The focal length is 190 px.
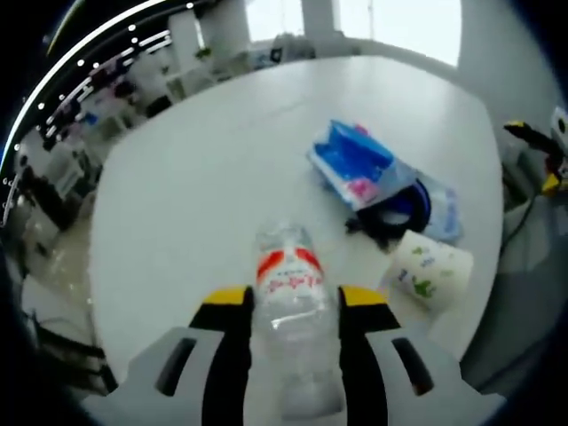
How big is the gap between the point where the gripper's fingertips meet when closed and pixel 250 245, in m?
0.113

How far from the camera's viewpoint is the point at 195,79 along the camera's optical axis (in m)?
2.073

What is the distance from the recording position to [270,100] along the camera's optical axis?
51.6 centimetres

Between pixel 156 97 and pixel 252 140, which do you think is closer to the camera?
pixel 252 140

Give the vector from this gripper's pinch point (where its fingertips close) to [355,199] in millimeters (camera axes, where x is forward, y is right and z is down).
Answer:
(68, 70, -60)

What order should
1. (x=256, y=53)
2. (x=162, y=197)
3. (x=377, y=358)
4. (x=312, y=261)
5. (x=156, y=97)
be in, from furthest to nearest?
1. (x=256, y=53)
2. (x=156, y=97)
3. (x=162, y=197)
4. (x=312, y=261)
5. (x=377, y=358)

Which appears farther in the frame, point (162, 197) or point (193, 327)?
point (162, 197)

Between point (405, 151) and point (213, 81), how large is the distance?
2.832 meters

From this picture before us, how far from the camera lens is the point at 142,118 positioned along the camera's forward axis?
1659 mm

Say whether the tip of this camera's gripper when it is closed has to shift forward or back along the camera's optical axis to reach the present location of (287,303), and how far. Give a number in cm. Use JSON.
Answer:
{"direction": "back", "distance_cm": 3.5}

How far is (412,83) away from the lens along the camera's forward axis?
0.677 m

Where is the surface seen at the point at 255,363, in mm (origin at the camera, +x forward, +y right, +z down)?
(141, -37, 157)

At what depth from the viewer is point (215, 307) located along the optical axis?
79 mm

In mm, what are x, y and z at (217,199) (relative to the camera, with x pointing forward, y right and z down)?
(279, -115, -15)

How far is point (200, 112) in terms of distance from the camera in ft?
1.787

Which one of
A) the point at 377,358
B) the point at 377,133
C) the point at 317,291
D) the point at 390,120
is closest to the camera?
the point at 377,358

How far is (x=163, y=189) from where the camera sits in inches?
12.26

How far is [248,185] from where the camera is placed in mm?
289

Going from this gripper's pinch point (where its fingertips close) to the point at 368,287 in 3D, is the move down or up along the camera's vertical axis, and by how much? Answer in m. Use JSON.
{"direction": "down", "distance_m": 0.035}

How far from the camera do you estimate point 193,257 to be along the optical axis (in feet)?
0.723

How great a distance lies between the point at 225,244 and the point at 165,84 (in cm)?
271.1

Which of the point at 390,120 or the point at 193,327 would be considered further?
the point at 390,120

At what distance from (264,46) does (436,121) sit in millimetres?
3040

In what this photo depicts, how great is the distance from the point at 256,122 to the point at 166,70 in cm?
558.7

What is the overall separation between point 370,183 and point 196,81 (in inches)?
121.21

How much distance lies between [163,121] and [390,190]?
816 mm

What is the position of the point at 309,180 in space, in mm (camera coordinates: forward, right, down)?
(285, 27, -43)
